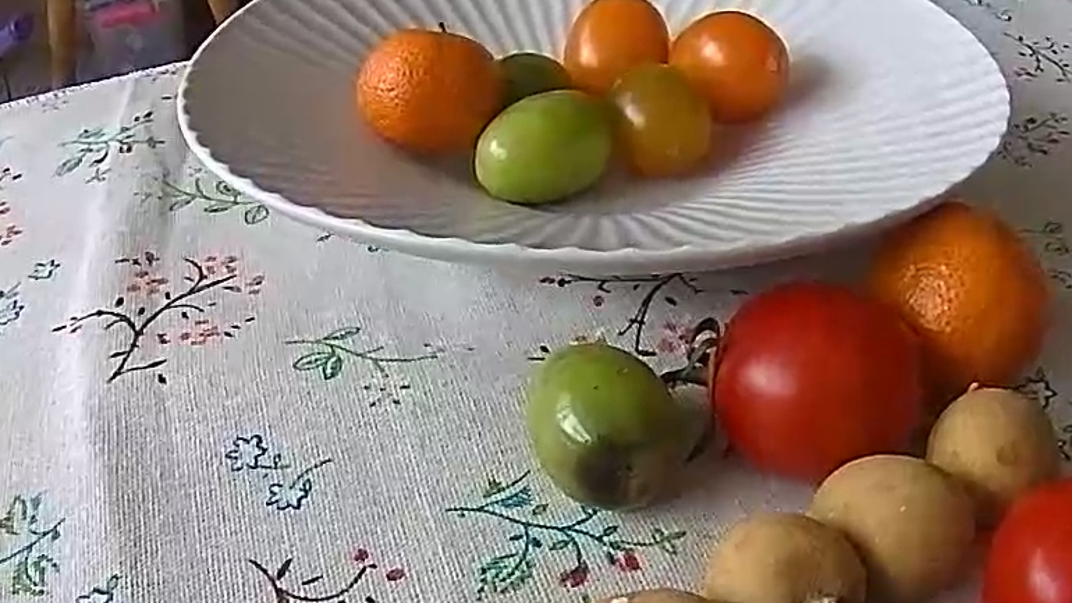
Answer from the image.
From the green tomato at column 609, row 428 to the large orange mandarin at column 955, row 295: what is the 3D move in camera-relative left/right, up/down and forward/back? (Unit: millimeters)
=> 67 right; 26 up; 13 forward
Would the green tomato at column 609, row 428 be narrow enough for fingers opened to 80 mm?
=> yep
